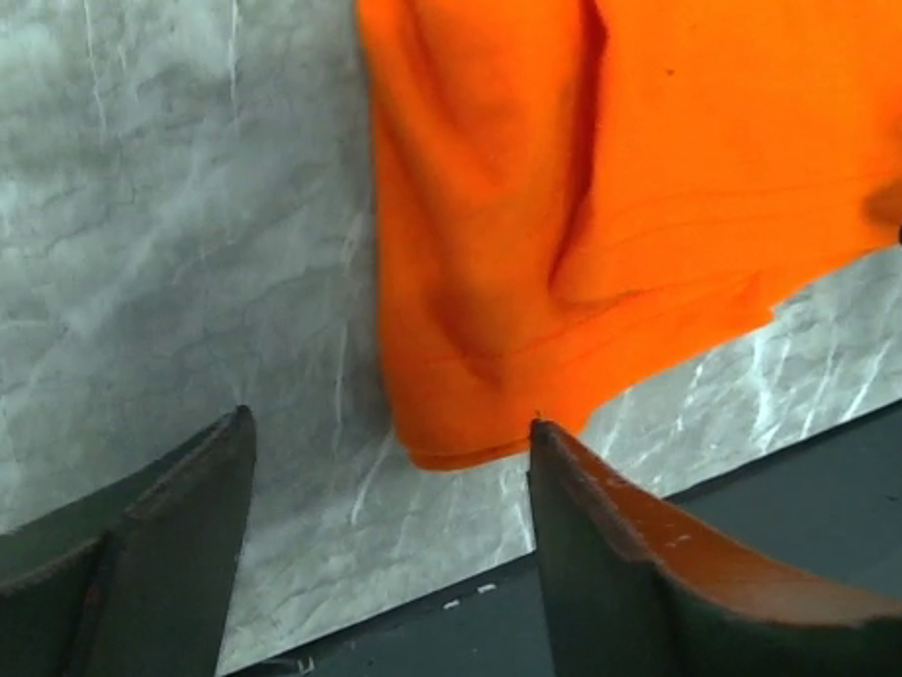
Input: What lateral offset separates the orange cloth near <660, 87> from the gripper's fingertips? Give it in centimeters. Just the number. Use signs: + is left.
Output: -5.6
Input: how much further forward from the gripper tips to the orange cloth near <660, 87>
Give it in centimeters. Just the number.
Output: 6.5
